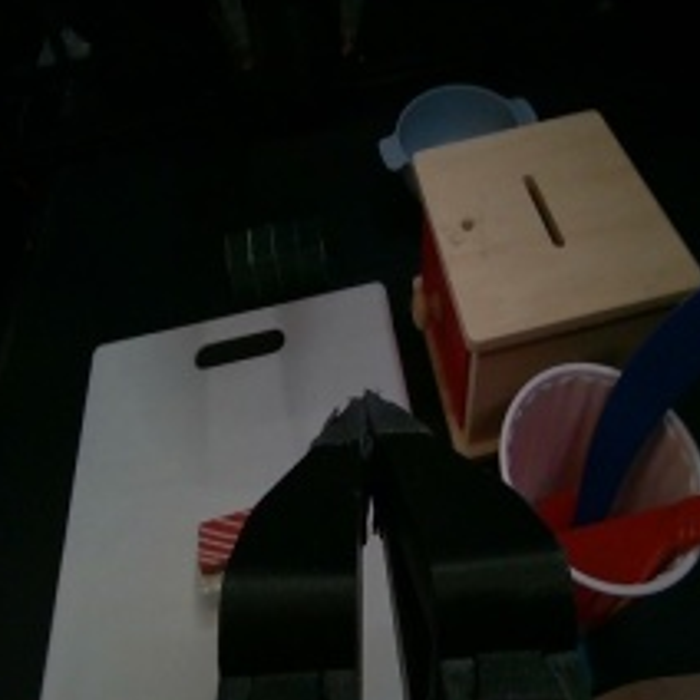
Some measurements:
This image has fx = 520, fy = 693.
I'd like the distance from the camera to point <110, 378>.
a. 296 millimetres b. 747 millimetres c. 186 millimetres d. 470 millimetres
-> d.
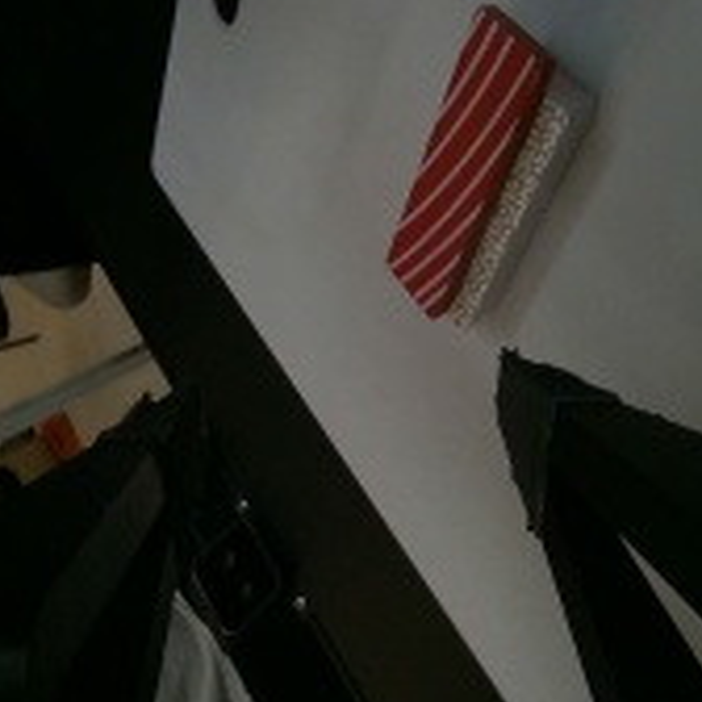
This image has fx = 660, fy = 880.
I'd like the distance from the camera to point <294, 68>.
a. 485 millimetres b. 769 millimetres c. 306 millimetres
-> c.
